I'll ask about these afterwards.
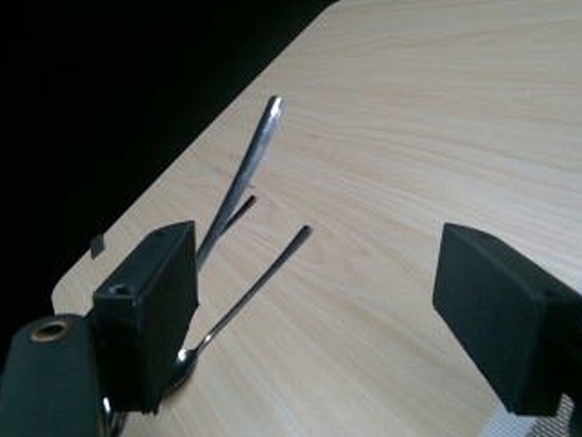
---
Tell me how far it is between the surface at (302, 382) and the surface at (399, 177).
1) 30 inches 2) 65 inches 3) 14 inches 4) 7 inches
4
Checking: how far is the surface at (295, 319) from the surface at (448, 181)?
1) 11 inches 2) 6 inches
2
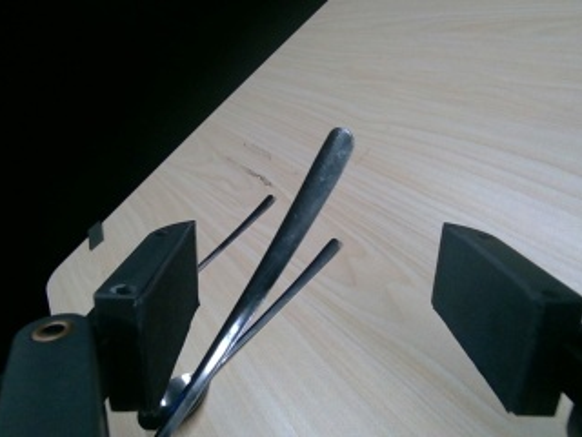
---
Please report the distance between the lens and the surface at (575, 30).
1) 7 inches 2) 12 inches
2
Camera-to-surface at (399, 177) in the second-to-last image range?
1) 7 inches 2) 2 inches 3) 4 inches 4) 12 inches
4
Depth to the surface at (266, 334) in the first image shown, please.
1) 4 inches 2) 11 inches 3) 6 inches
2
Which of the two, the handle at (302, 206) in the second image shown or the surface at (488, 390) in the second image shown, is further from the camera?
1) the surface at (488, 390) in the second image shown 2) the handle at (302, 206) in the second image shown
1
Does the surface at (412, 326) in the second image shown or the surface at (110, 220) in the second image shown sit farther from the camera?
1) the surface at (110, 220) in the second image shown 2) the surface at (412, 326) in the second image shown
1
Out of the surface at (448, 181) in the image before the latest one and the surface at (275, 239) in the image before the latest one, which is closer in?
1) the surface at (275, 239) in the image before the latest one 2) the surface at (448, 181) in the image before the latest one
2
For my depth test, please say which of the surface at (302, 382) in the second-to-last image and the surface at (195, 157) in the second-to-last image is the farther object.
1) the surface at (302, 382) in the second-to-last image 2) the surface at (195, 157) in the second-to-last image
2
